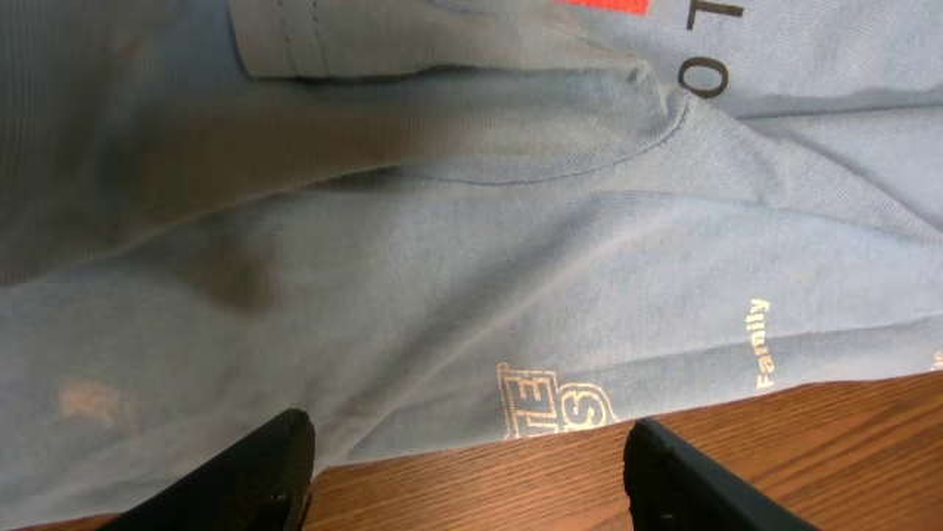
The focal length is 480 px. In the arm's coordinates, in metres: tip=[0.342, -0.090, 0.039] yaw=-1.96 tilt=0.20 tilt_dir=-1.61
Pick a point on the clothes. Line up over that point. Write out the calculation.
Clothes: at (441, 266)
Where the gripper would land: (439, 321)
Gap right in the image ≈ 0.002 m
Gap up in the image ≈ 0.017 m
Image right, in the arm's axes = (cos(yaw), sin(yaw)) = (cos(-1.96), sin(-1.96)) = (-0.379, -0.925)
Image up, in the arm's axes = (-sin(yaw), cos(yaw)) = (0.925, -0.379)
Move = gap right * image right + gap up * image up = 0.002 * (-0.379, -0.925) + 0.017 * (0.925, -0.379) = (0.015, -0.008) m
Target = tip + move = (0.342, -0.090) + (0.015, -0.008) = (0.357, -0.098) m
Length of the move = sqrt(0.015^2 + (-0.008)^2) = 0.017 m
Already lined up (within 0.02 m)? 0.017 < 0.02, so yes
